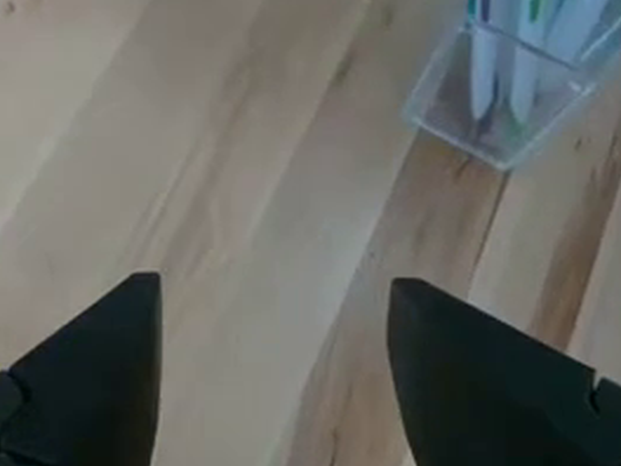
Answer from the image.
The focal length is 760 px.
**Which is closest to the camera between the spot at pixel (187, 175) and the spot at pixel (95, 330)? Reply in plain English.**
It looks like the spot at pixel (95, 330) is nearer.

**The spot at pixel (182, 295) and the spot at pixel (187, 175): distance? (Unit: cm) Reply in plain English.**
Roughly 5.2 centimetres.

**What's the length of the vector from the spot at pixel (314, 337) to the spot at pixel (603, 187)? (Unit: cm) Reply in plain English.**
About 14.6 centimetres apart.

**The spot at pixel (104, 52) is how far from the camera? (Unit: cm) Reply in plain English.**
About 32.9 centimetres from the camera.

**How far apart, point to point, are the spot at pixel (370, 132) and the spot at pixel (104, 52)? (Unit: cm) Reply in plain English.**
It's about 12.3 centimetres.

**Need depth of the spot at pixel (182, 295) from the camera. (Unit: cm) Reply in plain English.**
Around 30.0 centimetres.

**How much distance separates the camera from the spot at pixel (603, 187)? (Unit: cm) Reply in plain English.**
The spot at pixel (603, 187) sits about 34.9 centimetres away.

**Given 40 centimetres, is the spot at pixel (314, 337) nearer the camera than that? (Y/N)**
Y

